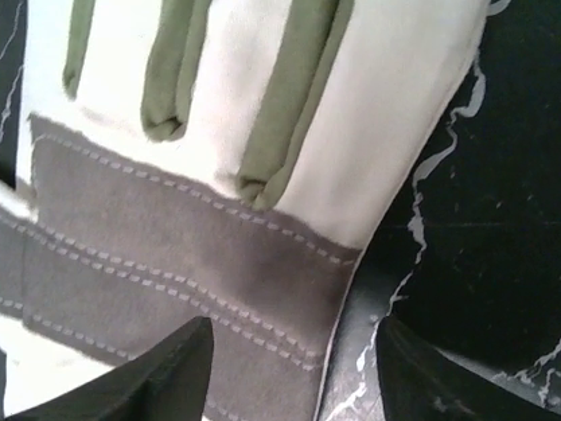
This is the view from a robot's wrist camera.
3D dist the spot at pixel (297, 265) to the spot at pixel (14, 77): 12.9 cm
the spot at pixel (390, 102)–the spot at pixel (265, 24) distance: 3.8 cm
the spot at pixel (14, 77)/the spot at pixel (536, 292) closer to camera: The spot at pixel (536, 292)
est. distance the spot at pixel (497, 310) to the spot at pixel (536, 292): 1.1 cm
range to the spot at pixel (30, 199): 18.9 cm
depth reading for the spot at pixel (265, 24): 14.1 cm
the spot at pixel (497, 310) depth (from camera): 13.7 cm
